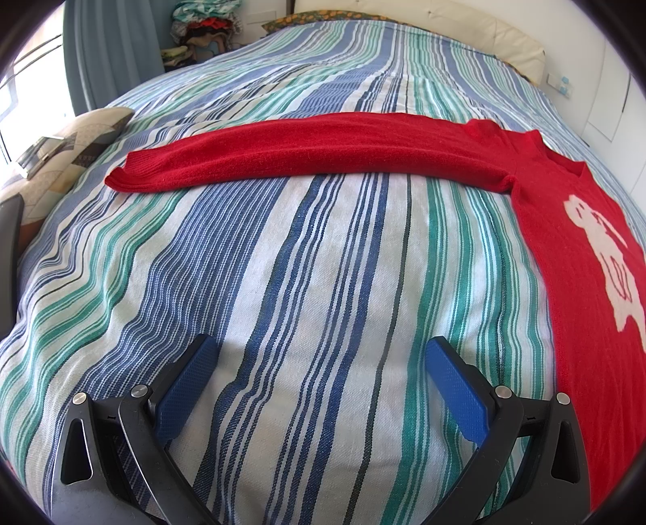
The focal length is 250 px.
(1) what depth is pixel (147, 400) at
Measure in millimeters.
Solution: 57 mm
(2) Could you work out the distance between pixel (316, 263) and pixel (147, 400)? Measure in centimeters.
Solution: 8.8 cm
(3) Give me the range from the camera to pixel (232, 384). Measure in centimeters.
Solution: 8.3 cm
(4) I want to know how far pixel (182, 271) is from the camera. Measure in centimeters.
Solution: 10.9 cm
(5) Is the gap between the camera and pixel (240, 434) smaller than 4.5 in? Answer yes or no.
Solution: Yes
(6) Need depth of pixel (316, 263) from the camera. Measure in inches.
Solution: 4.4 in
